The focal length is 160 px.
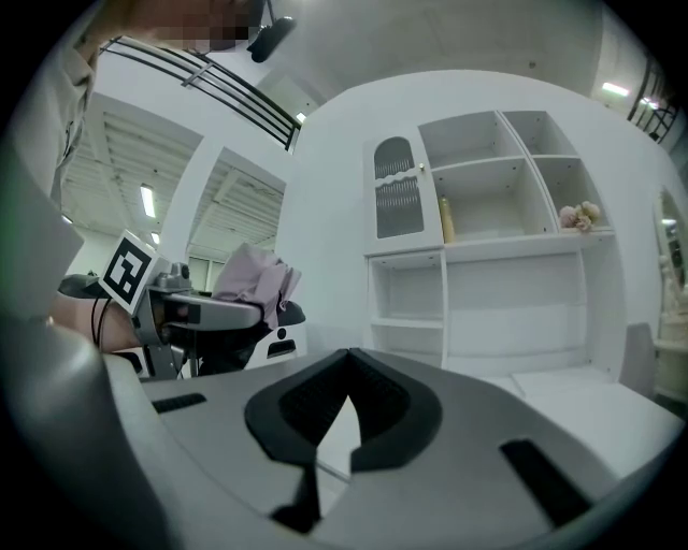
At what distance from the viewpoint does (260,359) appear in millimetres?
598

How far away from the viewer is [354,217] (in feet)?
3.359

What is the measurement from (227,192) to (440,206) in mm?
2782

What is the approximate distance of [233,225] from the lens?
9.933ft

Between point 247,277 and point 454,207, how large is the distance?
86.4cm

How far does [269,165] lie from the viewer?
1478 millimetres

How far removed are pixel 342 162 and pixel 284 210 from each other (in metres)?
0.781

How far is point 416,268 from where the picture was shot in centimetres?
73.9

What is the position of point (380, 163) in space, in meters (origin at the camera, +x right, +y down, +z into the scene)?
(0.152, -0.499, 0.663)

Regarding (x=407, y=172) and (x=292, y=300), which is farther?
(x=292, y=300)

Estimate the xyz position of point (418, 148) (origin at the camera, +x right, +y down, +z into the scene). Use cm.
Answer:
(30.4, -52.3, 56.0)

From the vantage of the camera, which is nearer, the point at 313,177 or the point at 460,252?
the point at 460,252

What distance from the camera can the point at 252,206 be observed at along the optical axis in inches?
96.19

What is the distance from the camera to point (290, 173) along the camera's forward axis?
1.702 meters

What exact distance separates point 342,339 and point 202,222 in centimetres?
389.2

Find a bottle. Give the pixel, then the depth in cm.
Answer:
(447, 221), 55.3 cm

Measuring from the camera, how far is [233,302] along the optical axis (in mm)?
154

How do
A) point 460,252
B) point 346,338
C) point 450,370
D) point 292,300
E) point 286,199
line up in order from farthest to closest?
point 286,199 → point 292,300 → point 346,338 → point 450,370 → point 460,252
